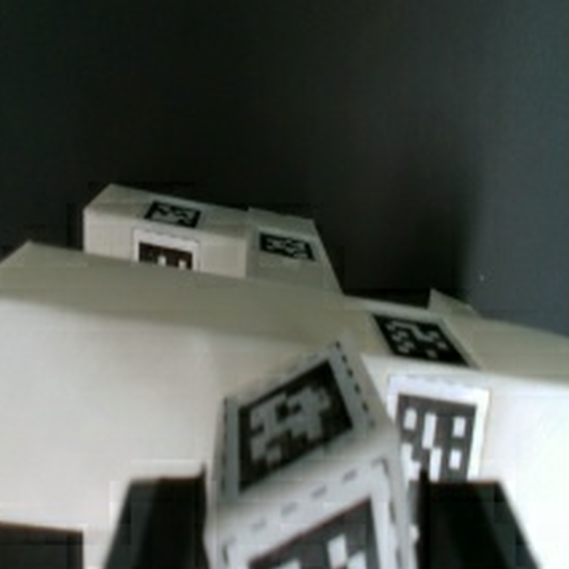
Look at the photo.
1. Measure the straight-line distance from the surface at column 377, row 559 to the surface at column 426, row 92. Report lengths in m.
around 0.153 m
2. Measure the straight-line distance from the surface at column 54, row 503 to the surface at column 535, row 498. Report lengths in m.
around 0.116 m
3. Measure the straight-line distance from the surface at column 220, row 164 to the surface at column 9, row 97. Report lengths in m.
around 0.090 m
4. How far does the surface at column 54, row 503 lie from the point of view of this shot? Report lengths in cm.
around 9.6 cm
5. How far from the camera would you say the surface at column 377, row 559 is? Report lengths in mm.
around 66 mm
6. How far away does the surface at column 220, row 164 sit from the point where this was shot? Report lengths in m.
around 0.190 m
